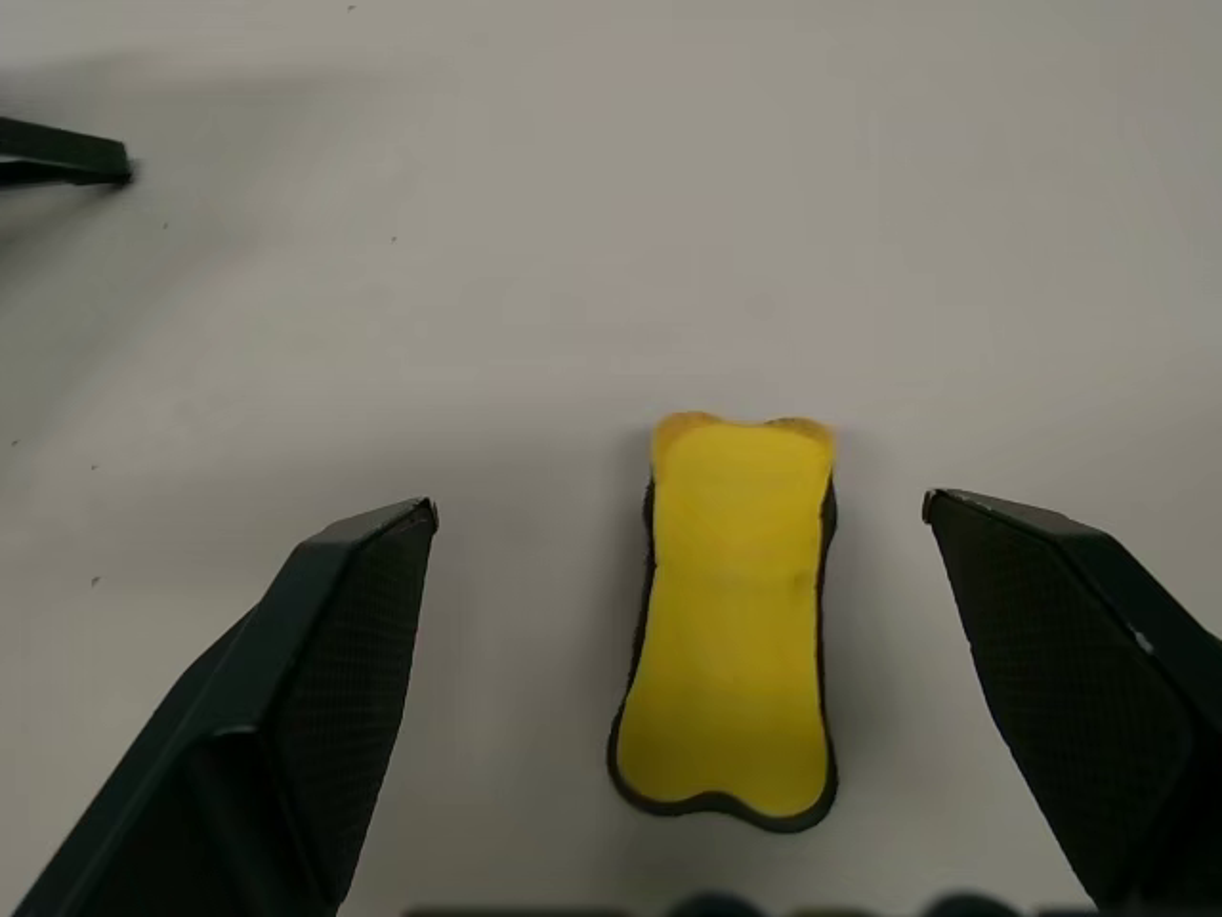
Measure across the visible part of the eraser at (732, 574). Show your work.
Physical size ≈ 6.8 cm
Opposite edges: (719, 813), (741, 422)
Apparent size = √((741 - 719)² + (813 - 422)²) = 392 px
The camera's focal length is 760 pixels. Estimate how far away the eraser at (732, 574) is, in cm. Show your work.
Distance = focal length × physical size / apparent size = 760 × 6.8 / 392 = 13.2 cm
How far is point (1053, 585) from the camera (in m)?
0.07
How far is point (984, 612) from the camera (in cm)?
9.1
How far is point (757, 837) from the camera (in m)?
0.13
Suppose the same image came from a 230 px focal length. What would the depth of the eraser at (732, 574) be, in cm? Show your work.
Distance = focal length × physical size / apparent size = 230 × 6.8 / 392 = 4.0 cm
